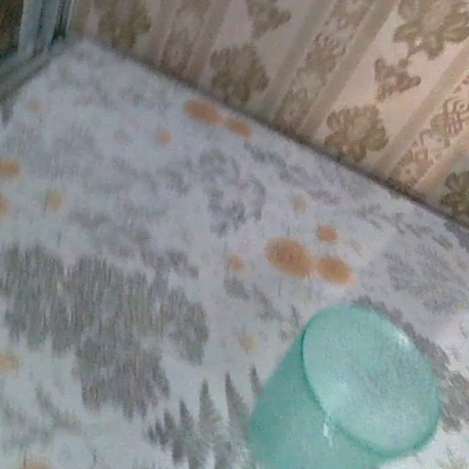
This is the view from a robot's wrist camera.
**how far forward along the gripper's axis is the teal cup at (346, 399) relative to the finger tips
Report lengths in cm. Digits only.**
13.5

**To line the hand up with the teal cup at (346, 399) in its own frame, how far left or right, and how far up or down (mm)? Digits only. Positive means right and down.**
(+78, +158)

